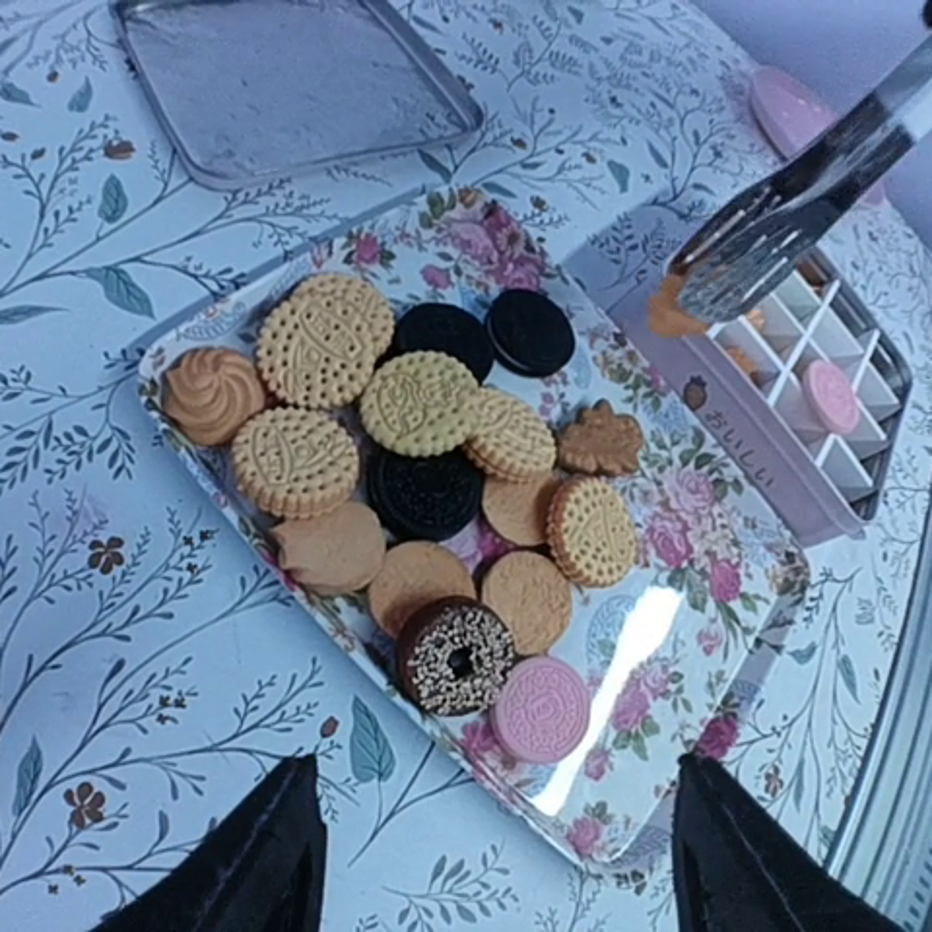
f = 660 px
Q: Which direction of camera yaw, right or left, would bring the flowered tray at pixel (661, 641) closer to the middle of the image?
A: Right.
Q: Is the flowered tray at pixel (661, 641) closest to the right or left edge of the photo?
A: Right.
